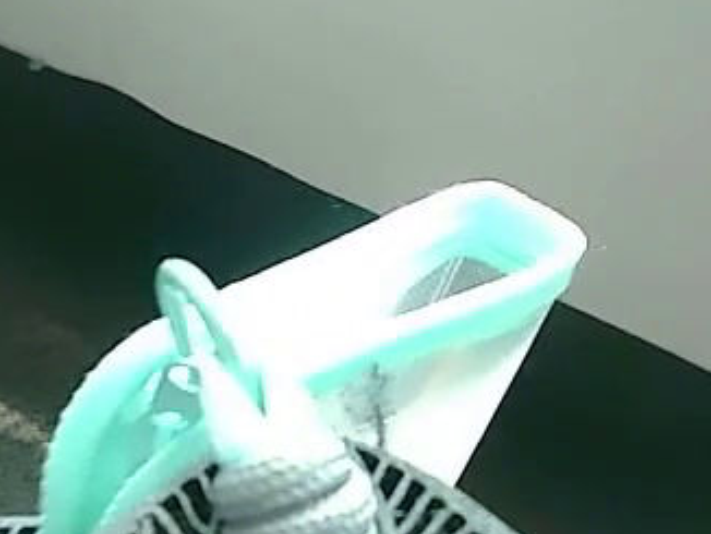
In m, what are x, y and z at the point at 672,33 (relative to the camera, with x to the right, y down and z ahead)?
(0.111, -0.081, 0.343)

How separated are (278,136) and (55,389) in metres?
0.15

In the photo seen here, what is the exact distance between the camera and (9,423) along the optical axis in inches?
15.72

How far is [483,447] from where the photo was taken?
0.42m

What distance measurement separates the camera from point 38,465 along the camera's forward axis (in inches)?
15.37

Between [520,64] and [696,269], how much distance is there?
118 mm

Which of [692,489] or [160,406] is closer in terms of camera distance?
[160,406]

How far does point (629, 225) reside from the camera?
0.41m

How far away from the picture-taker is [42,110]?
50.3 centimetres

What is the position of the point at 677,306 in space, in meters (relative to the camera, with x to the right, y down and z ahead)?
(0.142, 0.017, 0.430)

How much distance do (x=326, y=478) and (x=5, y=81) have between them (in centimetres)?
45.6

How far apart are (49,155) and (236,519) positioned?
1.357 feet

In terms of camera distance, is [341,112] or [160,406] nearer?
[160,406]

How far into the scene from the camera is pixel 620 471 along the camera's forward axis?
0.42 m

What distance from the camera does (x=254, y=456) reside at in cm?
10.7

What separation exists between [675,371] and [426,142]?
0.16m

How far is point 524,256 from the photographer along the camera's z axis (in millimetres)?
201

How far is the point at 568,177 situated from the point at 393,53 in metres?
0.09

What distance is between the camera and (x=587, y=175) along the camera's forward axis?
401 millimetres

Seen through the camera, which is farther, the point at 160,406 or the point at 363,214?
the point at 363,214

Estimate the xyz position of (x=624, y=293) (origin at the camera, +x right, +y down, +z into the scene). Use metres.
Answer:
(0.121, 0.012, 0.438)
